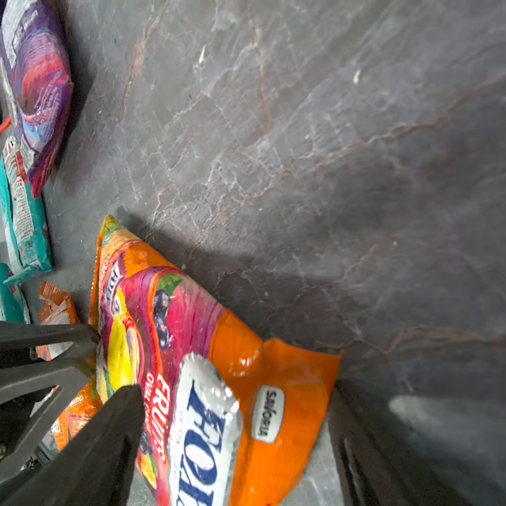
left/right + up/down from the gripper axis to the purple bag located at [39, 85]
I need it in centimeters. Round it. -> 14 centimeters to the left and 9 centimeters up.
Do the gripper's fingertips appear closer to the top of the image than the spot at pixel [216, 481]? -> Yes.
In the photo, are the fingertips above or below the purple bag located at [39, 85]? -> Below.
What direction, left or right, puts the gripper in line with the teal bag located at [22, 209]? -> Left.
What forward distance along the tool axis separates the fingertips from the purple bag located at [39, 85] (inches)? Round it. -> 6 inches.
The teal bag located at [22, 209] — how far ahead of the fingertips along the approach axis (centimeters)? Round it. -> 22 centimeters.
